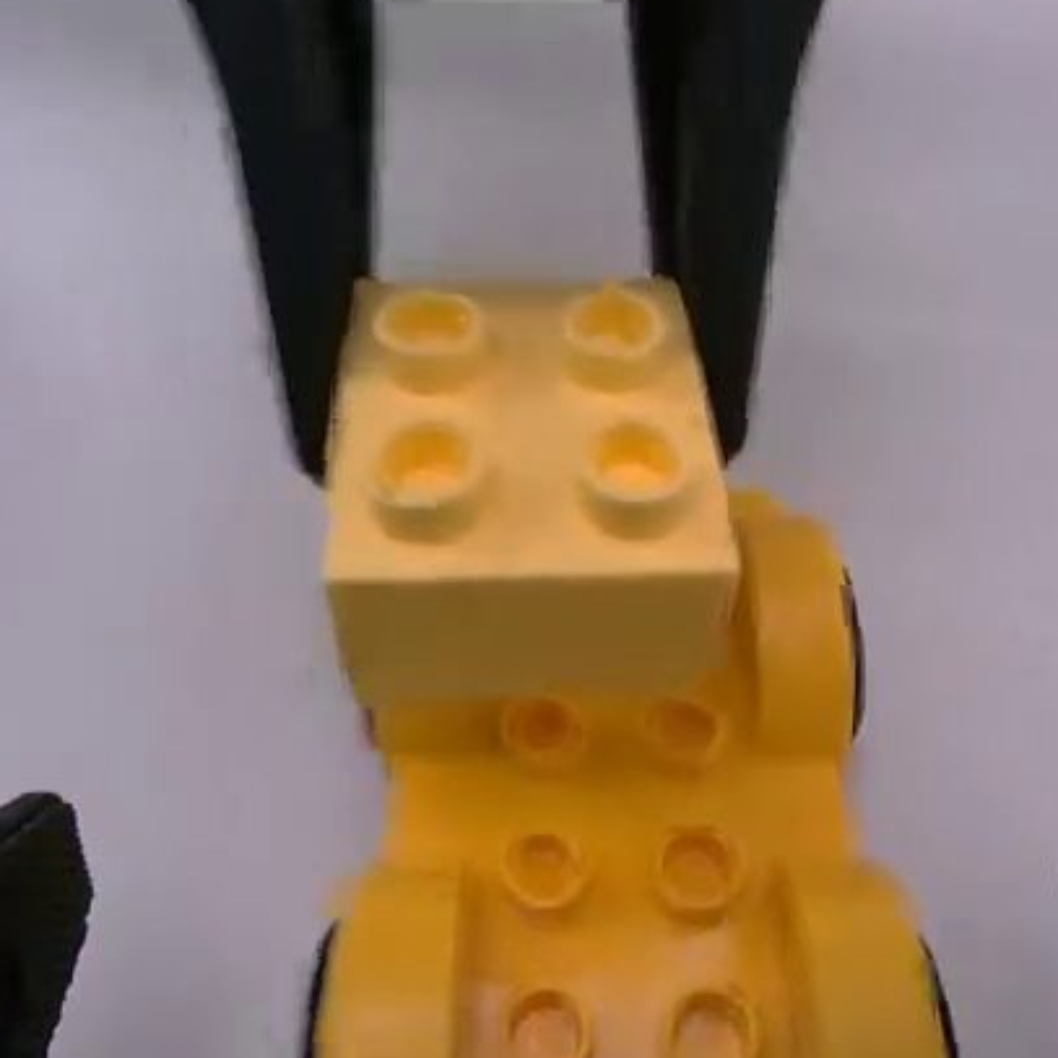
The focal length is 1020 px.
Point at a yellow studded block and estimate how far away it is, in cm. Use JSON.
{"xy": [529, 505], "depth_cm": 8.4}
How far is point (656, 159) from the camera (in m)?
0.13
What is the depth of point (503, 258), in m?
0.22
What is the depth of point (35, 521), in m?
0.17
